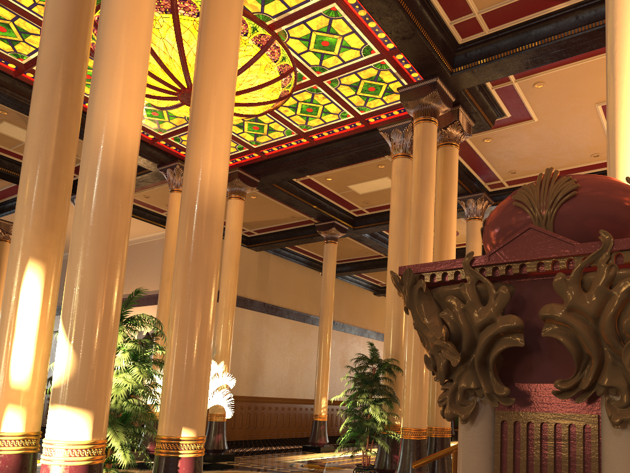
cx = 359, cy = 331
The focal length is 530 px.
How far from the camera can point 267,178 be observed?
11.4 meters

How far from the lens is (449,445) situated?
7938mm

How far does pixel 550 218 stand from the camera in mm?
861

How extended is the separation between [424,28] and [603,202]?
7016mm

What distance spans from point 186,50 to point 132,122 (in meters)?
4.21

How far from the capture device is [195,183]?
13.8ft

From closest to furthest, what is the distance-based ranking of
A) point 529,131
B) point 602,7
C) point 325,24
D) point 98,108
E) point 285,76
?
1. point 98,108
2. point 602,7
3. point 325,24
4. point 285,76
5. point 529,131

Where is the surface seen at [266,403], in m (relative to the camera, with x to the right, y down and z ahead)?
(-2.89, 2.28, 17.19)

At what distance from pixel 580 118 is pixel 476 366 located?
9.80m

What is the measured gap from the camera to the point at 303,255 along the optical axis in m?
18.3

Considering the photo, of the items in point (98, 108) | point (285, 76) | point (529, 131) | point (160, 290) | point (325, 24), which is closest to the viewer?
point (98, 108)

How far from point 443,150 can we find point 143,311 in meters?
11.7

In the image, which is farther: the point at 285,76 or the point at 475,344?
the point at 285,76

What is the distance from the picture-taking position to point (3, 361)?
149 inches

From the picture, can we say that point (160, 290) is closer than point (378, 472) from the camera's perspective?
No

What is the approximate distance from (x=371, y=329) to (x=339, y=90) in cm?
1476

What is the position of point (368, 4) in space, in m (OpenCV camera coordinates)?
(0.08, -3.87, 6.33)

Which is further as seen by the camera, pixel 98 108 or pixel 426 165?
pixel 426 165

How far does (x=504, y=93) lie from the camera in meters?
8.52

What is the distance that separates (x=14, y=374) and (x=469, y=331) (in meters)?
3.92

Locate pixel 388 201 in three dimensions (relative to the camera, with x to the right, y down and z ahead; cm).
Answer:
(73, -323, 1320)

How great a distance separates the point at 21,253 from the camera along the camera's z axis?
153 inches

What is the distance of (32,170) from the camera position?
156 inches
